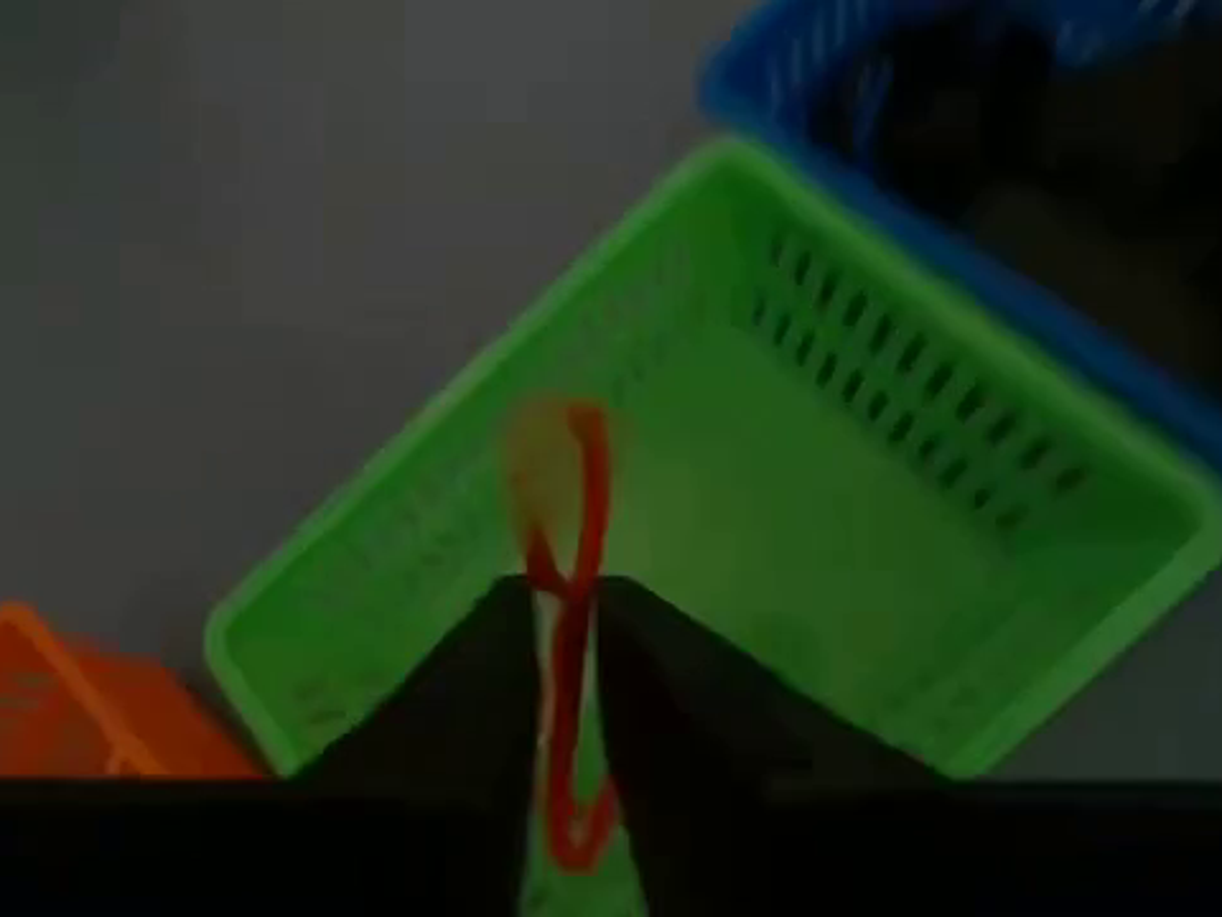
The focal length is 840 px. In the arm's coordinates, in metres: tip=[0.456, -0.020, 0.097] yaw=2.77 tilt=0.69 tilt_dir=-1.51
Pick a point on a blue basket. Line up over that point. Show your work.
Blue basket: at (787, 49)
Going straight down, the gripper lands at: (675, 642)
Gap right in the picture ~ 0.037 m
Gap up in the picture ~ 0.123 m
Picture right, in the arm's axes = (cos(yaw), sin(yaw)) = (cos(2.77), sin(2.77)) = (-0.932, 0.363)
Picture up, in the arm's axes = (-sin(yaw), cos(yaw)) = (-0.363, -0.932)
Move = gap right * picture right + gap up * picture up = 0.037 * (-0.932, 0.363) + 0.123 * (-0.363, -0.932) = (-0.079, -0.101) m
Target = tip + move = (0.456, -0.020) + (-0.079, -0.101) = (0.377, -0.121) m
Distance to move = sqrt((-0.079)**2 + (-0.101)**2) = 0.128 m
Lined up before moving (within 0.02 m)? 0.128 >= 0.02, so no
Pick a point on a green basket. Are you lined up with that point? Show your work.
Green basket: at (902, 508)
Going straight down, the gripper lands at: (675, 642)
Gap right in the picture ~ 0.053 m
Gap up in the picture ~ 0.029 m
Picture right, in the arm's axes = (cos(yaw), sin(yaw)) = (cos(2.77), sin(2.77)) = (-0.932, 0.363)
Picture up, in the arm's axes = (-sin(yaw), cos(yaw)) = (-0.363, -0.932)
Move = gap right * picture right + gap up * picture up = 0.053 * (-0.932, 0.363) + 0.029 * (-0.363, -0.932) = (-0.060, -0.008) m
Target = tip + move = (0.456, -0.020) + (-0.060, -0.008) = (0.396, -0.028) m
Distance to move = sqrt((-0.060)**2 + (-0.008)**2) = 0.061 m
Lined up (within 0.02 m)? 0.061 >= 0.02, so no
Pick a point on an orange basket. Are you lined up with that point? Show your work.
Orange basket: at (42, 709)
Going straight down, the gripper lands at: (675, 642)
Gap right in the picture ~ -0.152 m
Gap up in the picture ~ -0.017 m
Picture right, in the arm's axes = (cos(yaw), sin(yaw)) = (cos(2.77), sin(2.77)) = (-0.932, 0.363)
Picture up, in the arm's axes = (-sin(yaw), cos(yaw)) = (-0.363, -0.932)
Move = gap right * picture right + gap up * picture up = -0.152 * (-0.932, 0.363) + (-0.017) * (-0.363, -0.932) = (0.148, -0.039) m
Target = tip + move = (0.456, -0.020) + (0.148, -0.039) = (0.604, -0.059) m
Distance to move = sqrt(0.148**2 + (-0.039)**2) = 0.153 m
Lined up (within 0.02 m)? 0.153 >= 0.02, so no
